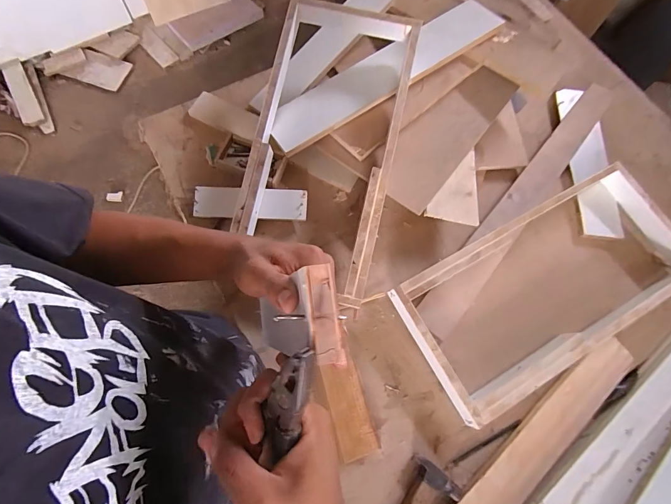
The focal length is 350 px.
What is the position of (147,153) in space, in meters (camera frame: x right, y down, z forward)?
(-0.867, -0.453, 1.539)

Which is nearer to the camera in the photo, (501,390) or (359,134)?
(501,390)

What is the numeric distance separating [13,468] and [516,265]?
81.2 centimetres

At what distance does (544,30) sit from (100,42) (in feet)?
5.957

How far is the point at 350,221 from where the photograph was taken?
78.9 centimetres

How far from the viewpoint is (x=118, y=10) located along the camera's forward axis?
152.1 cm

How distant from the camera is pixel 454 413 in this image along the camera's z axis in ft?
2.232

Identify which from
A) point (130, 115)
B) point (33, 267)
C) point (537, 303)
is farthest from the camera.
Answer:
point (130, 115)

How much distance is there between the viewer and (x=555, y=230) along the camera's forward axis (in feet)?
2.597

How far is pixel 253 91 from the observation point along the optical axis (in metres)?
0.836

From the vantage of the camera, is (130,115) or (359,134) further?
(130,115)

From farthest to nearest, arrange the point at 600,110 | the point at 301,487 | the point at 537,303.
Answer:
the point at 600,110 → the point at 537,303 → the point at 301,487

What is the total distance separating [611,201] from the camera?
81.5cm

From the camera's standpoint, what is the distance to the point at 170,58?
1648mm

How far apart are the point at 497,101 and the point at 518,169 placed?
16.1 centimetres

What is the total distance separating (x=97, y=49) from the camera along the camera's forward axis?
1.537 metres

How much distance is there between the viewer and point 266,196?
735 mm

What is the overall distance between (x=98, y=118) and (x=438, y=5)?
4.816ft

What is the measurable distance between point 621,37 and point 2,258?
260.0 cm

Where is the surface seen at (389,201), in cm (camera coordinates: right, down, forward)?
(11.7, -11.3, 78.5)

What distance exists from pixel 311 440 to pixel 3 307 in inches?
8.38

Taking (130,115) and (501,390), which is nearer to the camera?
(501,390)

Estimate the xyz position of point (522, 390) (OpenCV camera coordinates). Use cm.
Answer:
(33.3, 24.8, 66.3)
